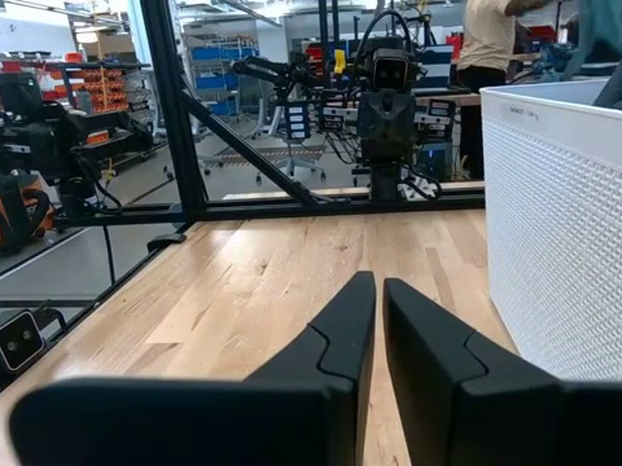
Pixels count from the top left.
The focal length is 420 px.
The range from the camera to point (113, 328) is 19 inches.
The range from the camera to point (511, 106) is 11 inches.
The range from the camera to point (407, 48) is 23 inches.
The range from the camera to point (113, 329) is 19 inches.
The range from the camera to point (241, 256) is 25 inches.
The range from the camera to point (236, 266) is 24 inches.
